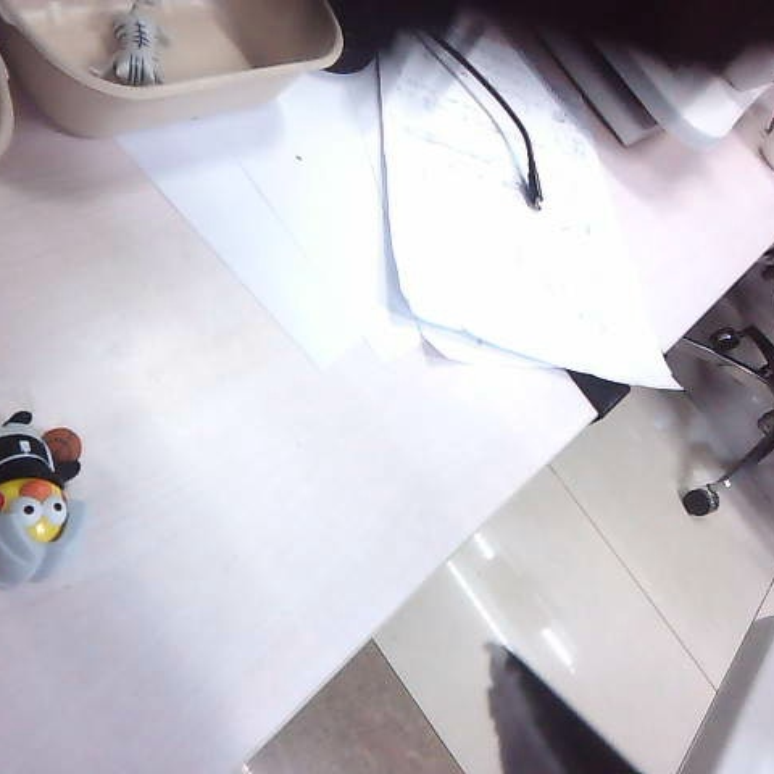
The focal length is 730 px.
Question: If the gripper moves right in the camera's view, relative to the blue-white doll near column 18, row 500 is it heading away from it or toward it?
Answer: away from it

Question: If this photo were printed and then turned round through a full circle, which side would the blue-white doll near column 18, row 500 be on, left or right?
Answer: left

